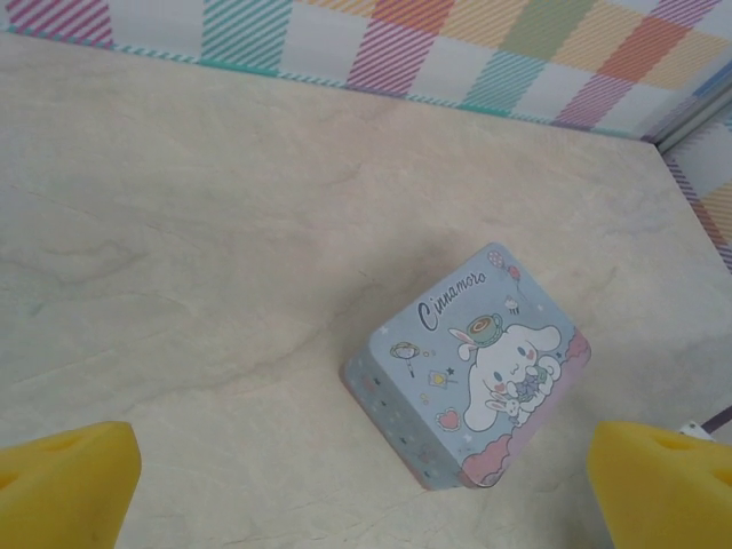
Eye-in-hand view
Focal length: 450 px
how far away is the spot at pixel (126, 506) from the spot at pixel (293, 70)
In mm, please. Reply in plain English.
=> About 535 mm apart.
Give the depth of the spot at pixel (251, 230) relative to the camera. In mm, please. Reply in plain English.
=> Close to 410 mm.
i need the depth for the spot at pixel (394, 520)
In mm, please. Reply in plain English.
=> 333 mm or so.
I want to know how far the spot at pixel (394, 520) is from the spot at pixel (684, 460). In mm, please. Reply in plain English.
=> It comes to 305 mm.
